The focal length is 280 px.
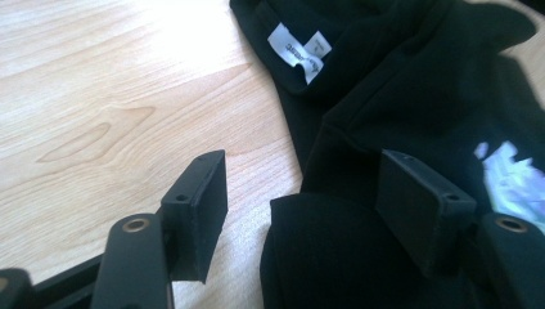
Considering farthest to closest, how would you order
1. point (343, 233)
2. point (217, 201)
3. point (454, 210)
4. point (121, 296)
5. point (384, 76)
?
point (384, 76)
point (343, 233)
point (217, 201)
point (454, 210)
point (121, 296)

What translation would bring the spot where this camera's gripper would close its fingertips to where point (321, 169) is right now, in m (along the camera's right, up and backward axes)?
(0.016, 0.000, -0.030)

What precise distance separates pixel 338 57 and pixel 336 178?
0.08 meters

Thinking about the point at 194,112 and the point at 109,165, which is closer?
the point at 109,165

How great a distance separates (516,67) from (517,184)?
10.2cm

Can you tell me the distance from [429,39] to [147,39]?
18.5cm

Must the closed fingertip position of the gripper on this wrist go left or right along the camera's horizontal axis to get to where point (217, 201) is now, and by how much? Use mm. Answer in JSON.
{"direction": "left", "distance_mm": 28}

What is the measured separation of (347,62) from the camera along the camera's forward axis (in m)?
0.17

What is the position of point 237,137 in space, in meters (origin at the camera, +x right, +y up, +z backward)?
(-0.021, 0.010, -0.162)

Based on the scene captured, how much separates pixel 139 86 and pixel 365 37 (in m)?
0.14

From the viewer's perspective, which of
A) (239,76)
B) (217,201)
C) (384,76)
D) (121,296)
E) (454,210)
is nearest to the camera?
(121,296)

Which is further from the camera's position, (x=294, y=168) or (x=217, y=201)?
(x=294, y=168)

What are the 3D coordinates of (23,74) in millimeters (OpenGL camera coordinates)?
(-146, 47, -163)

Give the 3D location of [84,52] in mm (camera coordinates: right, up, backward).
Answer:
(-121, 66, -178)

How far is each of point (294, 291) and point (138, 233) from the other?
2.22 inches

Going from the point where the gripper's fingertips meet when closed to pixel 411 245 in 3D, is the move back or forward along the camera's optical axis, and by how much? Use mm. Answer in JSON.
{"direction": "back", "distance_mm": 32}

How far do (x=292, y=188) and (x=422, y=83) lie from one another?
99 mm

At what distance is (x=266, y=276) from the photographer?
110 mm

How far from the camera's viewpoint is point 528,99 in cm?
19.9

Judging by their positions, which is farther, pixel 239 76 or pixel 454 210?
pixel 239 76

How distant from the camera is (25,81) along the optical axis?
0.525 ft

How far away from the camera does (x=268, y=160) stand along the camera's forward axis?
0.16 meters

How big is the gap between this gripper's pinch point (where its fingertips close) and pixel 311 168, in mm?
34

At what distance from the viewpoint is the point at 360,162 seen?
13.9cm

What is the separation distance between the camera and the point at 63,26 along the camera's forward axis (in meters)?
0.19

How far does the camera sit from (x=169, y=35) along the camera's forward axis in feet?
0.65

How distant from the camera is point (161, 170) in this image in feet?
0.48
